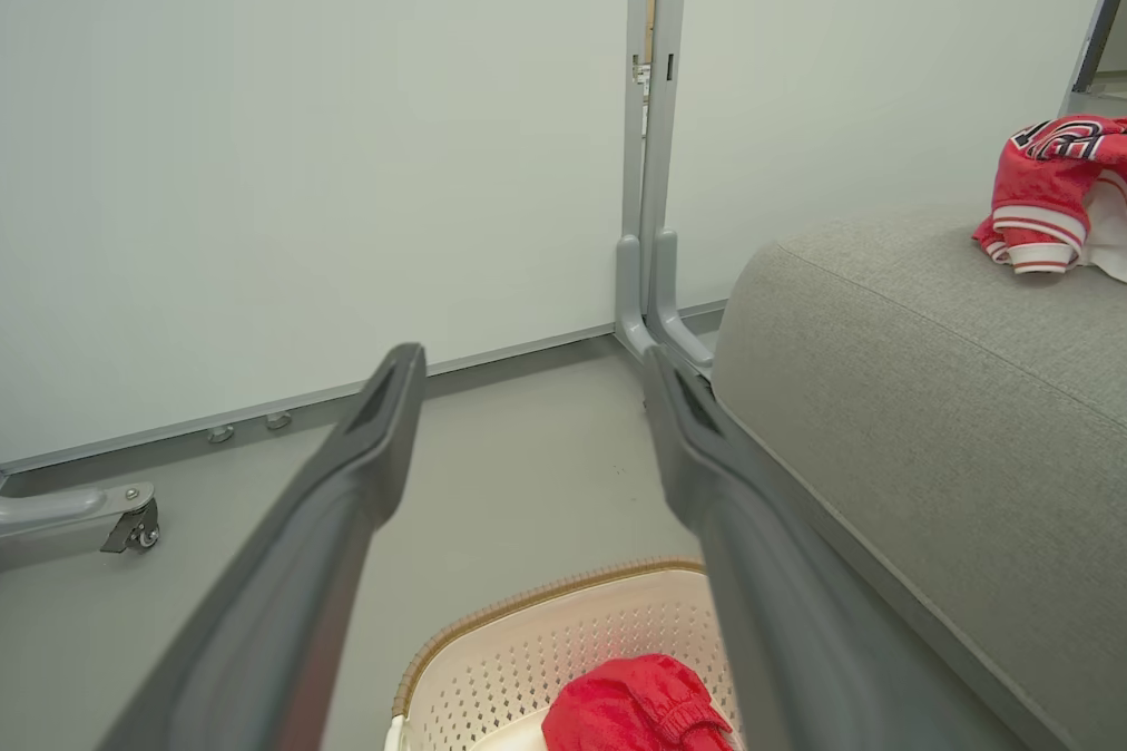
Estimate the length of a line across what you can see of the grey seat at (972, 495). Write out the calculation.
Actual span ≈ 42.7 cm
Opposite edges: (972, 214), (972, 686)
Span in pixels = 686 - 214 = 472 px
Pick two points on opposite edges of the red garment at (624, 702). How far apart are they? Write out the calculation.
Actual span ≈ 12.7 cm
Opposite edges: (554, 702), (709, 702)
Span in pixels = 709 - 554 = 155 px
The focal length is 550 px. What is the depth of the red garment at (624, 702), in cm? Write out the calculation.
Depth = focal length * actual span / span in pixels = 550 * 12.7 / 155 = 45.1 cm
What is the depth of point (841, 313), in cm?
50.1
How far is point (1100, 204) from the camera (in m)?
0.413
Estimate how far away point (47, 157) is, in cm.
57.2
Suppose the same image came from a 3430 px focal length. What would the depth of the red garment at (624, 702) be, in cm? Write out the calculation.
Depth = focal length * actual span / span in pixels = 3430 * 12.7 / 155 = 281.0 cm
